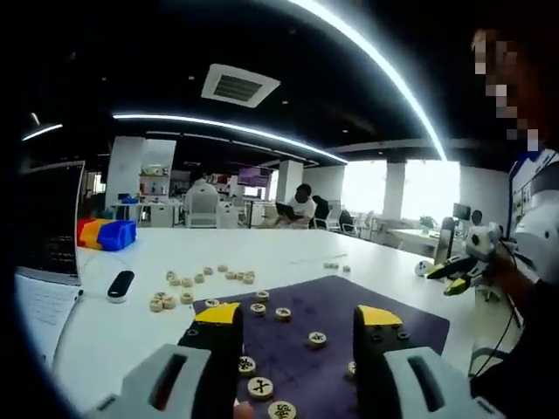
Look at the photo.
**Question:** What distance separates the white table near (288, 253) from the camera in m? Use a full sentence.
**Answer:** Looking through the camera, the white table near (288, 253) is about 0.71 m away.

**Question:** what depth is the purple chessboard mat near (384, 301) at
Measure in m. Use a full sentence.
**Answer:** The z-distance from the camera to the purple chessboard mat near (384, 301) is 0.37 m.

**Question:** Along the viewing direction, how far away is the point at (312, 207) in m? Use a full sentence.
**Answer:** The point at (312, 207) lies at roughly 2.69 m from the camera.

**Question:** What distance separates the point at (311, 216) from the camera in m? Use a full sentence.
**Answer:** The z-distance from the camera to the point at (311, 216) is 2.70 m.

